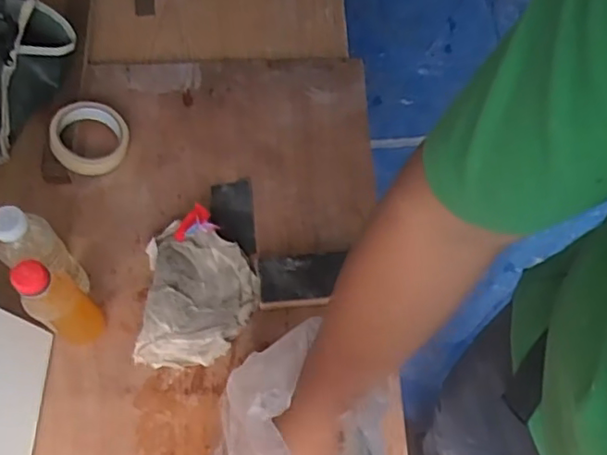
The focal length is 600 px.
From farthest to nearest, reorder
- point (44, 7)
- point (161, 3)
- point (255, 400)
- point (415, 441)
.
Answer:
point (415, 441), point (161, 3), point (44, 7), point (255, 400)

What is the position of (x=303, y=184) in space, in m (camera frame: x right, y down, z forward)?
(-0.001, -0.055, 0.761)

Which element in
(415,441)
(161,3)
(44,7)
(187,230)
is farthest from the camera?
(415,441)

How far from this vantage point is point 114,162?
763 millimetres

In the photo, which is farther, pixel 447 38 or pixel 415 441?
pixel 447 38

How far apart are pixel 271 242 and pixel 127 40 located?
16.60 inches

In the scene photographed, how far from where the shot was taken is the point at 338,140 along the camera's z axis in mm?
789

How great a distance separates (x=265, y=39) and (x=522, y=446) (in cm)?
65.1

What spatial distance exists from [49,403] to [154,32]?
554 millimetres

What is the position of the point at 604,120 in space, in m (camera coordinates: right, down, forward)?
(0.126, -0.045, 0.256)

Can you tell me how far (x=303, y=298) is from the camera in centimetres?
68.7

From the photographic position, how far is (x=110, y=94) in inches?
32.70

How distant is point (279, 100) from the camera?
0.827 meters

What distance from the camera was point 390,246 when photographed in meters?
0.381

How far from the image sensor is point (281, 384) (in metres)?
0.493

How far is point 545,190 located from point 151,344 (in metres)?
0.479

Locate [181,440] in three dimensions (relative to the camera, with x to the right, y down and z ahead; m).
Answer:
(-0.129, 0.226, 0.632)

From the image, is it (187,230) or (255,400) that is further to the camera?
(187,230)

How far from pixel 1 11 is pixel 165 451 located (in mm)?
525

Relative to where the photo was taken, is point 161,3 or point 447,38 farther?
point 447,38

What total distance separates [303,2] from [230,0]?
11.5 centimetres

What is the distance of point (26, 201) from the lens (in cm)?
76.9

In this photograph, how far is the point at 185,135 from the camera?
0.799m
